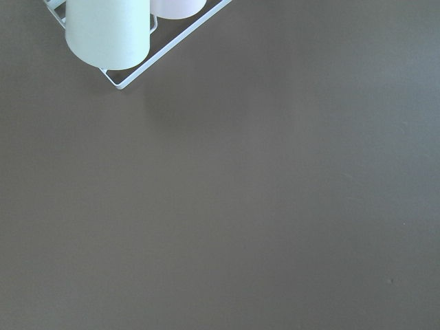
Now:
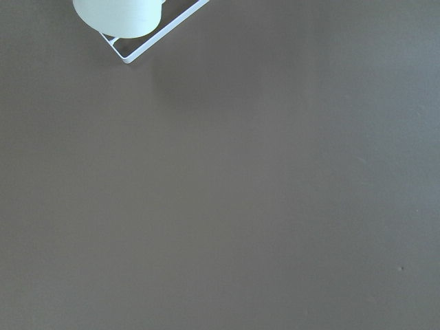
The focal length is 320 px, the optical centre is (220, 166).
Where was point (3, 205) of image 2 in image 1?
out of view
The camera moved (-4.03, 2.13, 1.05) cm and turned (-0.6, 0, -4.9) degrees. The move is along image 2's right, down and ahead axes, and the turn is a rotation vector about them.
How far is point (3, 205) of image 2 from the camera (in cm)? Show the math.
In image 1: out of view, so can't triangulate
Depth ≈ 31.4 cm
